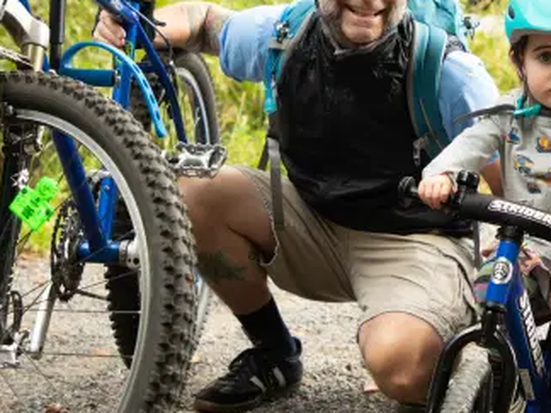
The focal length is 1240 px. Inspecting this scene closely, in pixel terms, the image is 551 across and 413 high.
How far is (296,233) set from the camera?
11.4 feet

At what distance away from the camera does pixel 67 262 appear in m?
3.14

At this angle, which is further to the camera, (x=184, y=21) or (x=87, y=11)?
(x=87, y=11)

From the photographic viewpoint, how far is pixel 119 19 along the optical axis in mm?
3536

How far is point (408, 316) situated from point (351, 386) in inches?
34.1

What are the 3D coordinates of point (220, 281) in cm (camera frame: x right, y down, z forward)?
(-16, 21, 354)

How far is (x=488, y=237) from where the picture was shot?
6138 millimetres

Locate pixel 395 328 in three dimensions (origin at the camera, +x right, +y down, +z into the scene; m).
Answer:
(0.30, 0.30, 3.07)

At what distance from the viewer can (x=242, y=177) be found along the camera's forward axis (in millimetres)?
3496

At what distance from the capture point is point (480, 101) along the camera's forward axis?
121 inches

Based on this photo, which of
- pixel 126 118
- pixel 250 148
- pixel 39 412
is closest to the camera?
pixel 126 118

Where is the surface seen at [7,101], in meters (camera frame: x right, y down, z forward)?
(-0.55, -0.22, 2.58)

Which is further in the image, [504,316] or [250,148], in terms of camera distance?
[250,148]

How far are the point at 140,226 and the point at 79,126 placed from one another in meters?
0.25

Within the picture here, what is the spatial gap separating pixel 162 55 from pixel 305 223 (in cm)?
70

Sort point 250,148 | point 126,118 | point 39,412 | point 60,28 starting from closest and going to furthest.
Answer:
point 126,118 < point 60,28 < point 39,412 < point 250,148

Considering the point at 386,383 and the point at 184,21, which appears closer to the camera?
the point at 386,383

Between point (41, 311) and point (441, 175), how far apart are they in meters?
0.98

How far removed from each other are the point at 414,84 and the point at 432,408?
33.7 inches

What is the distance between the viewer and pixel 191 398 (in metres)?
3.74

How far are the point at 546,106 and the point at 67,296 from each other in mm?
1259

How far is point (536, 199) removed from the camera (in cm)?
288

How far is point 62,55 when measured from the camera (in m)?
3.05
